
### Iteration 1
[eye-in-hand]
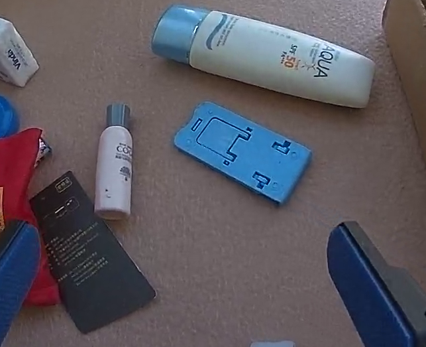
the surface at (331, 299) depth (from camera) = 202 mm
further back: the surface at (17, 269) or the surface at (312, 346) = The surface at (312, 346)

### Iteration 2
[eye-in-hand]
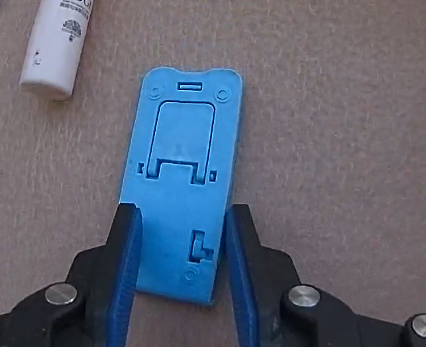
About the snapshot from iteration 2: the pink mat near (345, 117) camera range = 130 mm
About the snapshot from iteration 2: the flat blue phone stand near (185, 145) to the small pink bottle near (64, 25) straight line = 63 mm
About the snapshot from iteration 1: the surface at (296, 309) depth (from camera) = 203 mm
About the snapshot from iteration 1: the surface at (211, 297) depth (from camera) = 210 mm
